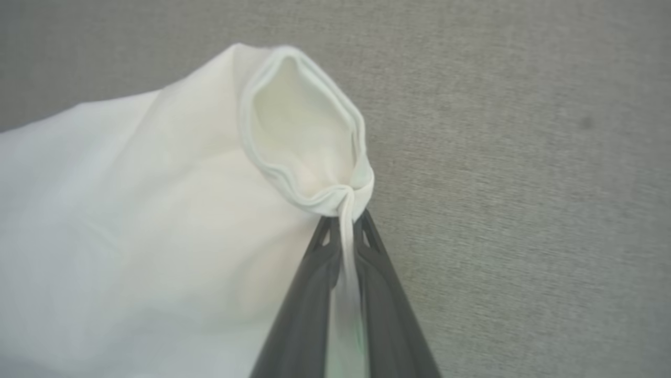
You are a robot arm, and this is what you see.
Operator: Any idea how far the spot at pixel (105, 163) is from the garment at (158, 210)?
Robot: They're about 43 mm apart.
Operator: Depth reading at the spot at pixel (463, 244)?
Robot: Estimated at 135 mm.
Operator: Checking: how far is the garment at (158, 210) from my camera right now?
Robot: 137 mm.
